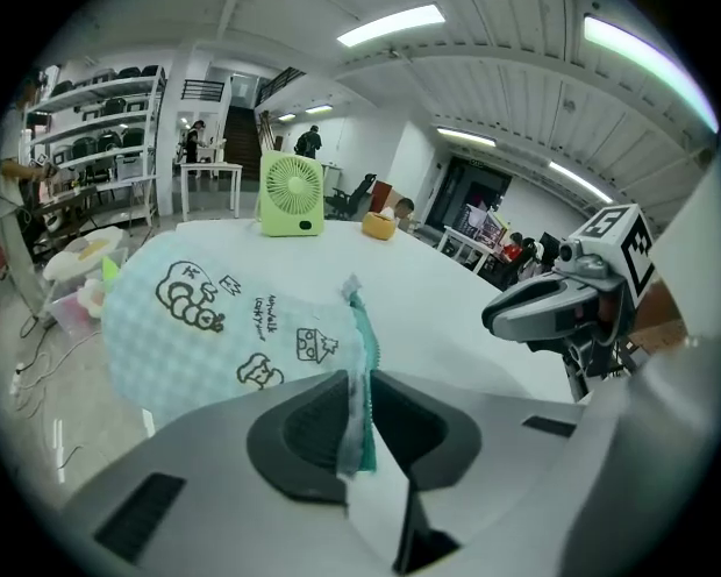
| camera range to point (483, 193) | 3.8 m |
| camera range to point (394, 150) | 2.8 m |
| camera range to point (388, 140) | 2.8 m |
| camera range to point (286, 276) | 0.2 m |
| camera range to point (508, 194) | 3.4 m |
